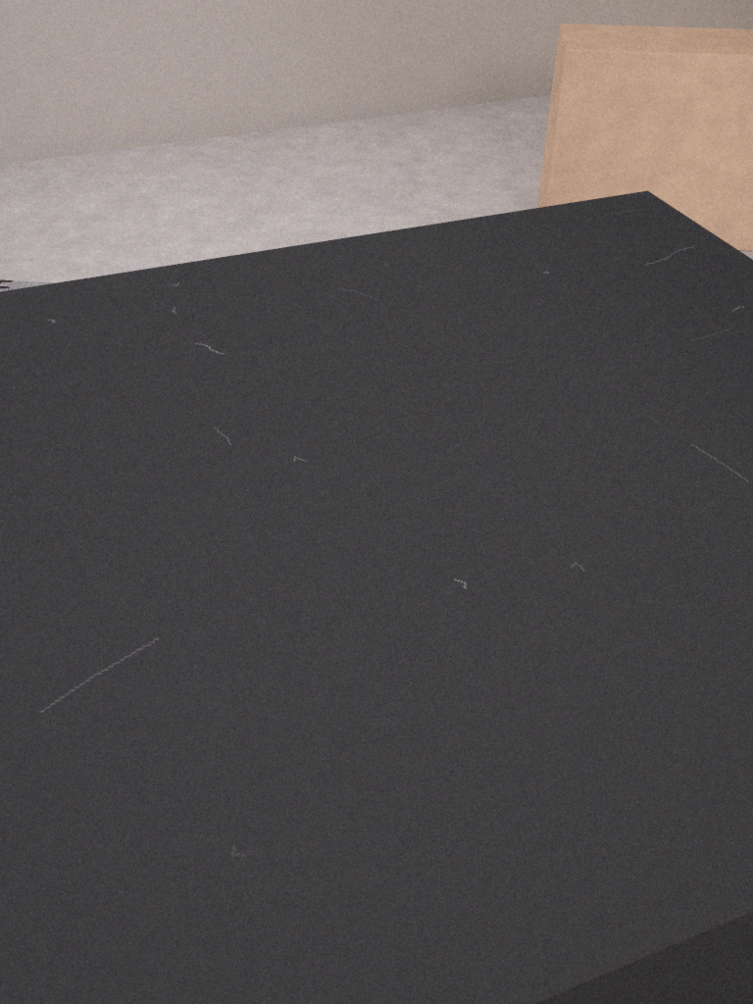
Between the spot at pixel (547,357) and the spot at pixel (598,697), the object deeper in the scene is the spot at pixel (547,357).
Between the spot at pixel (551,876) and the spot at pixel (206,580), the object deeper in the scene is the spot at pixel (206,580).
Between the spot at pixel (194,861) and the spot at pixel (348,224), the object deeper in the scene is the spot at pixel (348,224).
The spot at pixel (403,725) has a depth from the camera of 0.13 meters.
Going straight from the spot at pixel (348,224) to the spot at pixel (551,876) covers 2.33 meters.
